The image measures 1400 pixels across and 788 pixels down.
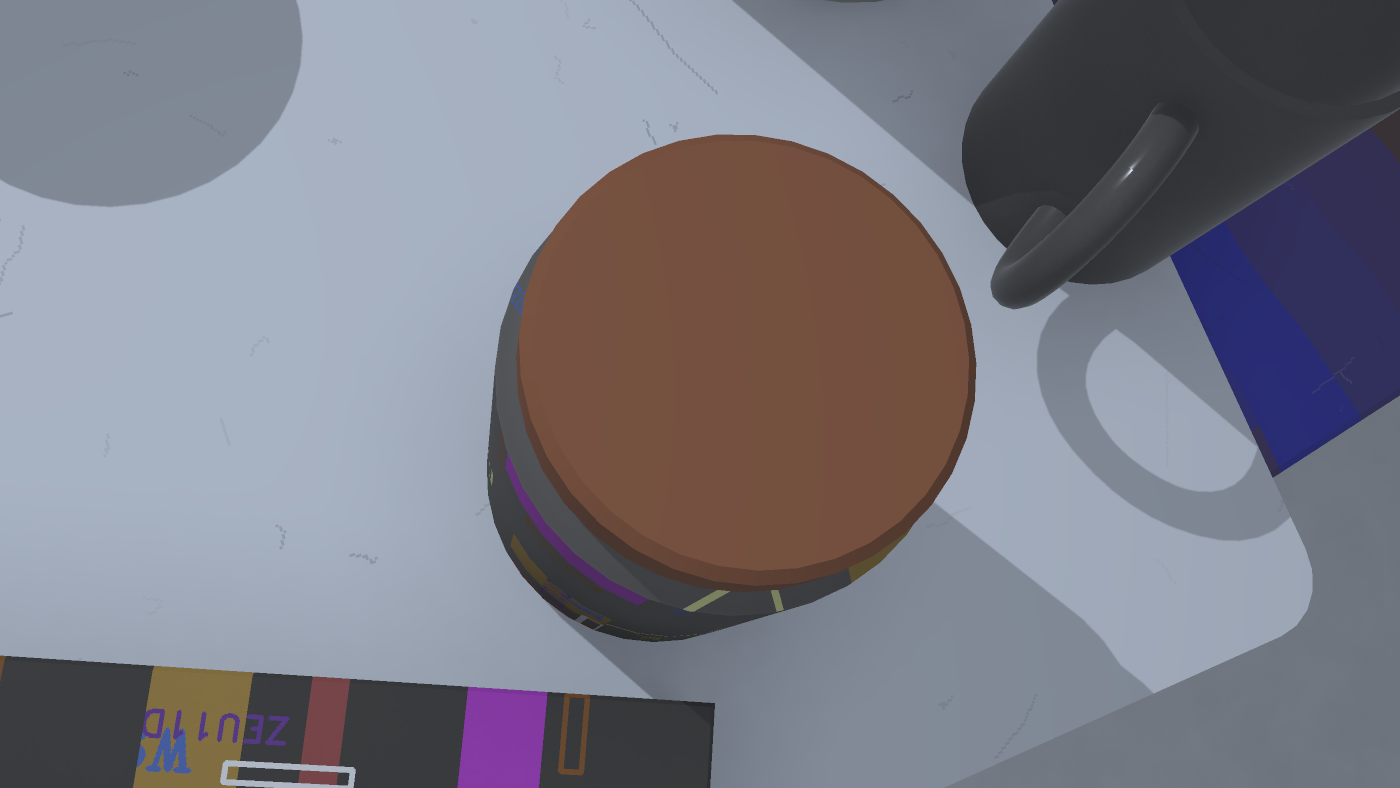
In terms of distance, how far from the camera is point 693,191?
0.194 metres

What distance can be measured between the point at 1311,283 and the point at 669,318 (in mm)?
233

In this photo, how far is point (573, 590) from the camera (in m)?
0.236

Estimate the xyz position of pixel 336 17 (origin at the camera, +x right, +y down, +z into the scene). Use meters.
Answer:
(-0.090, -0.093, 0.311)

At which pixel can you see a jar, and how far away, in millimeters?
[723, 389], 187 millimeters

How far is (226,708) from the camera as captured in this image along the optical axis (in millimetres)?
235

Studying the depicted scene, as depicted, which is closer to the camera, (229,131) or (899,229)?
(899,229)

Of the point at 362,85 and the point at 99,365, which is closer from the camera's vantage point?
the point at 99,365

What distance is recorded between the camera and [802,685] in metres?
0.292

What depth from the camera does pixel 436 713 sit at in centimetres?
24.2

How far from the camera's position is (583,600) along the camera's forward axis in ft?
0.783

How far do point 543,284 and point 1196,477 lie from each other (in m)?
0.207

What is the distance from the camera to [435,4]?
1.037 ft

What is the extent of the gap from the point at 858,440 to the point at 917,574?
0.405 ft

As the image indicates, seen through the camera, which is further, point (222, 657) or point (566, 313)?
point (222, 657)

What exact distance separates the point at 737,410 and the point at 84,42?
0.206m

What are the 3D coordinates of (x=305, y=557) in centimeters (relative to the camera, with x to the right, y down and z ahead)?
(-8.8, 3.6, 27.9)

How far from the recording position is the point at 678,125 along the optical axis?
32.0 cm
